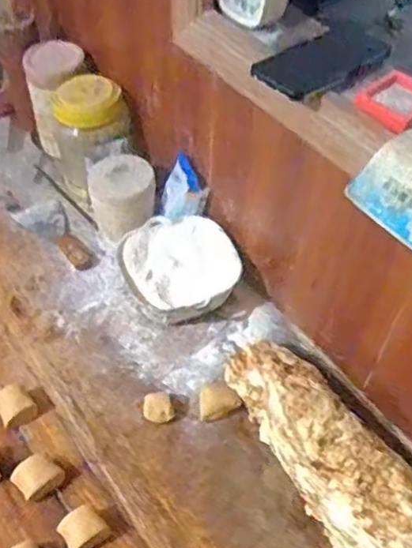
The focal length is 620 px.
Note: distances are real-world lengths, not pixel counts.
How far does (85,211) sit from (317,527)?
0.68 meters

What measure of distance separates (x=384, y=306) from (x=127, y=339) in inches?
15.85

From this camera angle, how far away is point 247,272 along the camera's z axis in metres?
1.03

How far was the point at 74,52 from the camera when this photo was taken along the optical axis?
45.37 inches

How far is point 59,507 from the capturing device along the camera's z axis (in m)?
0.80

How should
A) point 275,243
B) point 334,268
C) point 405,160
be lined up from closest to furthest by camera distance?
point 405,160 → point 334,268 → point 275,243

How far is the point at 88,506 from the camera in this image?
0.80 metres

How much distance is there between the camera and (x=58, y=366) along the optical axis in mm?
973

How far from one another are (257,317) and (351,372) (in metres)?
0.18

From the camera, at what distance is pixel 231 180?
0.99 meters

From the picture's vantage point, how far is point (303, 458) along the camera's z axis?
2.645ft

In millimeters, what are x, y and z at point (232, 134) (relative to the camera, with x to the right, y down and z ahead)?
(36, -198, 944)

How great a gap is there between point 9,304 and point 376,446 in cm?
64.7

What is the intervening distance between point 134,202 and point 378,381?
50.5 centimetres

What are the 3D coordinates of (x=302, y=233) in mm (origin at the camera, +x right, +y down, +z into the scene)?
(134, -53, 895)

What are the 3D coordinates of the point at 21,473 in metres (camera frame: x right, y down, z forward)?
(-0.259, 0.281, 0.830)

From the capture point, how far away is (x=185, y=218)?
1.05 m

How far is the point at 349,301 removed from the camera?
0.87 m

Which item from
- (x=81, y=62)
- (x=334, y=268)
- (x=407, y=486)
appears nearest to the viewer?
(x=407, y=486)

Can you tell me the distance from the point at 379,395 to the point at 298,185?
32.6 cm

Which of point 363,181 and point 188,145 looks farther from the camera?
point 188,145

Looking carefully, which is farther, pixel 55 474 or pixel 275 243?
pixel 275 243
